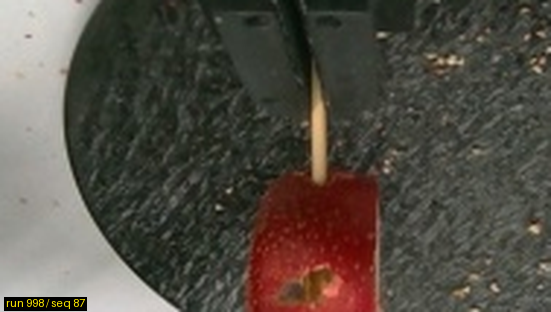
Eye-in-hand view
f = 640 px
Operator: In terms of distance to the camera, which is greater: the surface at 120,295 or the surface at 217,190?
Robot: the surface at 120,295
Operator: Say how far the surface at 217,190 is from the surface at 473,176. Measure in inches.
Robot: approximately 3.4 in
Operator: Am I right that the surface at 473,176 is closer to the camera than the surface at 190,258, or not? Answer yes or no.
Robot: yes
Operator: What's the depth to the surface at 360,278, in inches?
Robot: approximately 3.3 in
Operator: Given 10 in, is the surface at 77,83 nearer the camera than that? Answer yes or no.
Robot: yes
